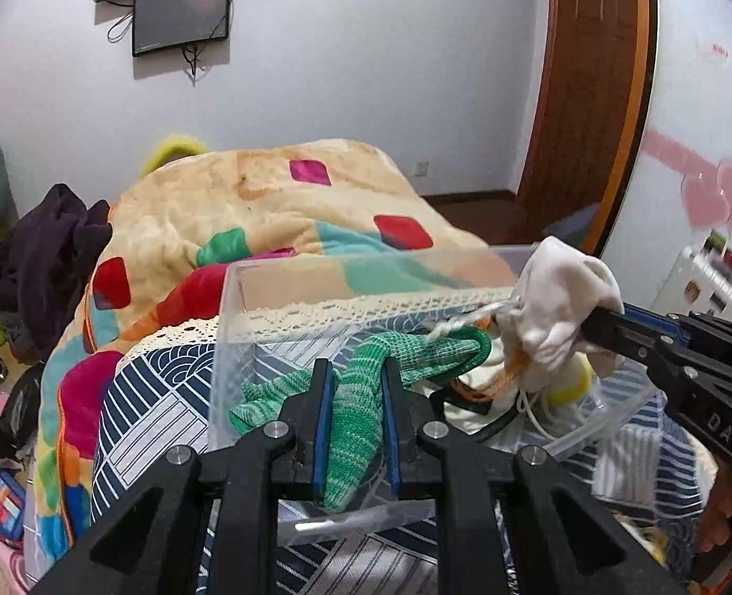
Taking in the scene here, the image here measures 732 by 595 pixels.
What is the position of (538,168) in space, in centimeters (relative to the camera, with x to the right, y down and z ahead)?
(116.6, -85.8, 182.1)

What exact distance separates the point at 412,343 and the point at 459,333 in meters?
0.022

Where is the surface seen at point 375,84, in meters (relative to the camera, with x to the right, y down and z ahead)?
(0.052, -1.008, 1.285)

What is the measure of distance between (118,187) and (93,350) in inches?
43.93

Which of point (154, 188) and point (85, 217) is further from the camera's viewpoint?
point (154, 188)

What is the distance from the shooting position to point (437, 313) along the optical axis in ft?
0.917

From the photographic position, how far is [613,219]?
0.979 metres

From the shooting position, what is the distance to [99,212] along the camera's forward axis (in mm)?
513

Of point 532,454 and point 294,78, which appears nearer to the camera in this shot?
point 532,454

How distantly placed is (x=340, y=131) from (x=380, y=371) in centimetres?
151.7

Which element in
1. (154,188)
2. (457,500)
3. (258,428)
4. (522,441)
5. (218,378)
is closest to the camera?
(457,500)

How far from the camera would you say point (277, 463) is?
69mm

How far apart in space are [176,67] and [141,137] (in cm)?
32.6

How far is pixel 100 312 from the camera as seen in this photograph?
38.8 cm

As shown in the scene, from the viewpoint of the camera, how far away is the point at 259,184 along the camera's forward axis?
22.33 inches

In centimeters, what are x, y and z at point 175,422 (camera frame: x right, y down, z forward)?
(-12.2, 8.2, 17.0)

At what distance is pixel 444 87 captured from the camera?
1.430 meters

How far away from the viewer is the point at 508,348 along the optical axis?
140 mm

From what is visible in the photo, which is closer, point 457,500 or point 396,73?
point 457,500

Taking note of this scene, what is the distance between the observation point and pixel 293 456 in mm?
71

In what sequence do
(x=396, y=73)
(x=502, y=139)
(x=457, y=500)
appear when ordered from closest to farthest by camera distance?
(x=457, y=500), (x=396, y=73), (x=502, y=139)

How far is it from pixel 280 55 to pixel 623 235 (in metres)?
1.570
